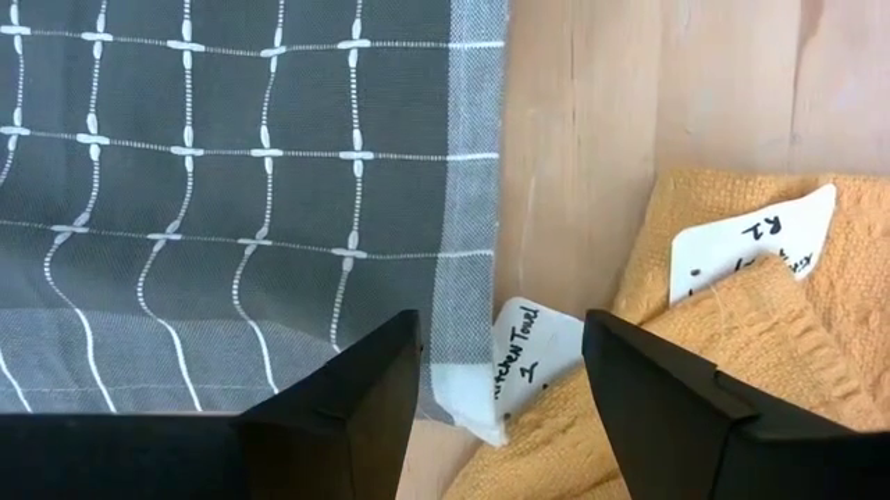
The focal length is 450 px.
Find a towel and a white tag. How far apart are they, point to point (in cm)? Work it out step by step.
Towel: pixel (771, 325), depth ≈ 13.9 cm
White tag: pixel (783, 229), depth ≈ 13.5 cm
Gap in the image plane ≈ 3.0 cm
Depth gap = 13.9 − 13.5 = 0.4 cm
Straight-line distance = √(gap in the image plane² + depth gap²) = √(3.0² + 0.4²) = 3.0 cm
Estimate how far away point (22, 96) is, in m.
0.152
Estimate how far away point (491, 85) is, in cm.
14.2
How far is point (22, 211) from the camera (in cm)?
15.1
